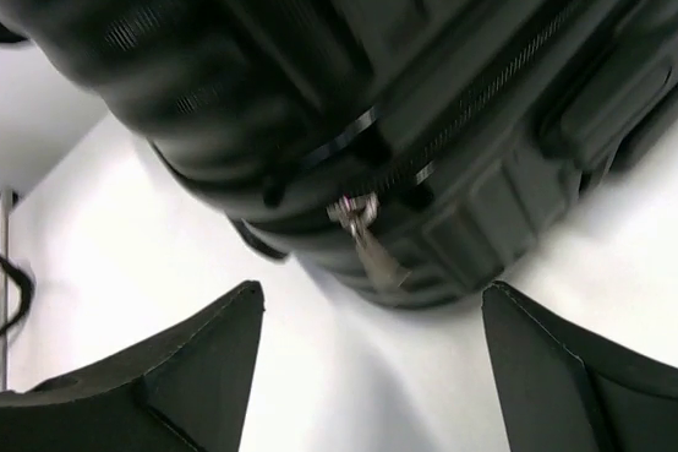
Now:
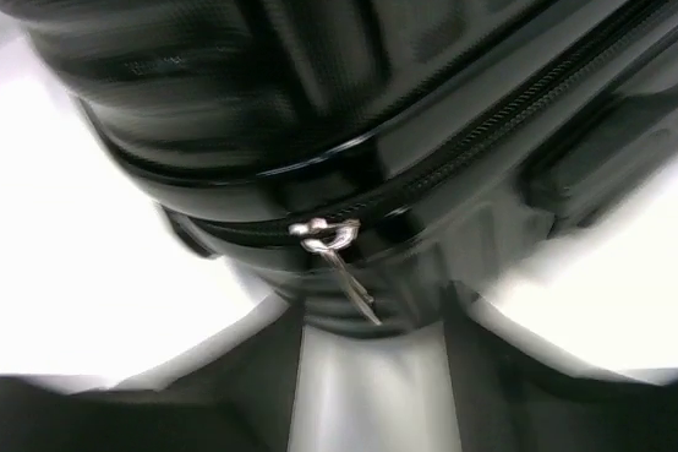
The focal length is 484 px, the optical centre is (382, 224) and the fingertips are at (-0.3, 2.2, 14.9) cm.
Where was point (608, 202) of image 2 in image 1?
[637, 143]
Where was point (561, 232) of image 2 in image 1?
[594, 180]
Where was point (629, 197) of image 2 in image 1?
[670, 134]
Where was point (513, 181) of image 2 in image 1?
[528, 137]
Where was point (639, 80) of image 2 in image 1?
[638, 13]
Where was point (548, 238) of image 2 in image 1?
[583, 188]
